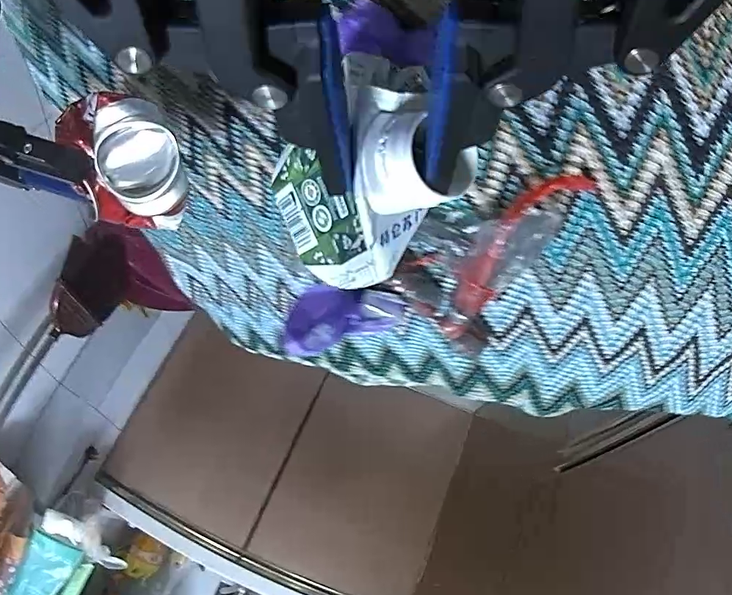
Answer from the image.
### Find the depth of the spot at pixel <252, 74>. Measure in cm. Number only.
7.2

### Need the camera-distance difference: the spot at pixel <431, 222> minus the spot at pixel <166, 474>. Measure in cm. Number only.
-78.7

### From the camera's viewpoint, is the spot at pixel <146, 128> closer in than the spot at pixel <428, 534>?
yes

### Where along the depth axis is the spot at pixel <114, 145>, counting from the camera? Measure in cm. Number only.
19.5

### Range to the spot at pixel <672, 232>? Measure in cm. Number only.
20.7

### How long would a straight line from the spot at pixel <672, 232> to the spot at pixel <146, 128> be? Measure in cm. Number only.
28.4

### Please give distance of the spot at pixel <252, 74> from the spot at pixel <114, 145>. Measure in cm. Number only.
16.7

